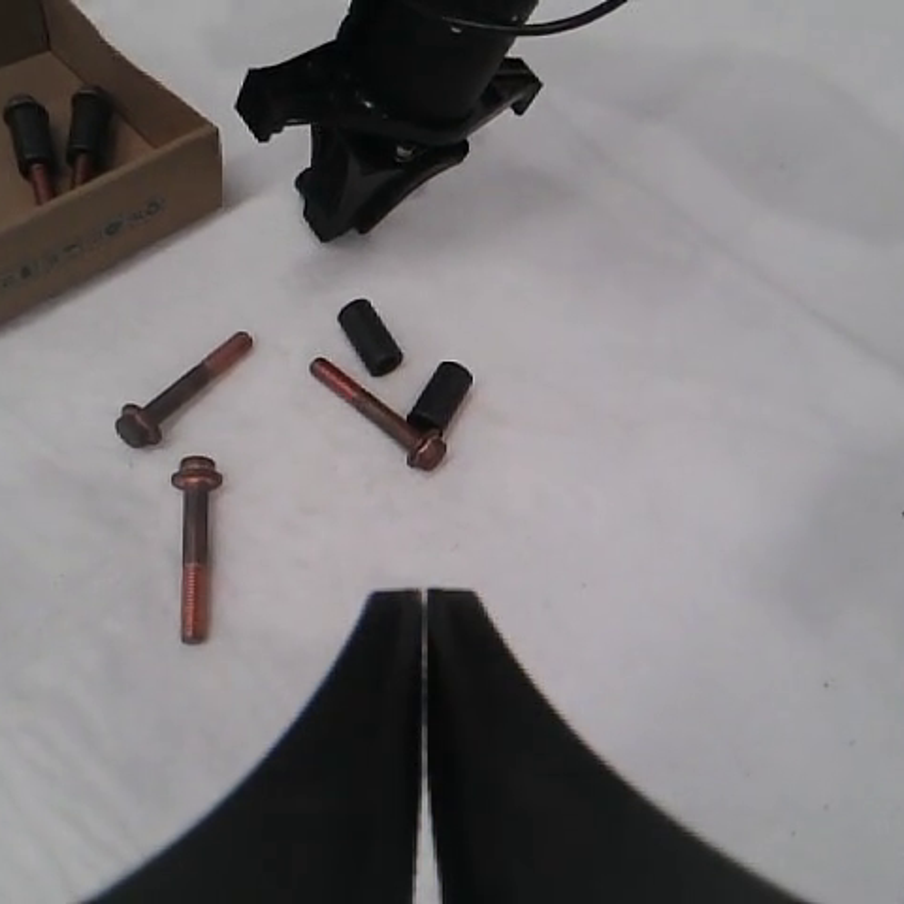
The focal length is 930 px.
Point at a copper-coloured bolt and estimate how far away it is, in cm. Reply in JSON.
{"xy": [138, 424], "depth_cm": 38.8}
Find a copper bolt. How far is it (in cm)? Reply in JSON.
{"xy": [426, 447], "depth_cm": 40.4}
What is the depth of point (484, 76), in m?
0.376
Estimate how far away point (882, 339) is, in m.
0.500
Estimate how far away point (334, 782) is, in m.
0.075
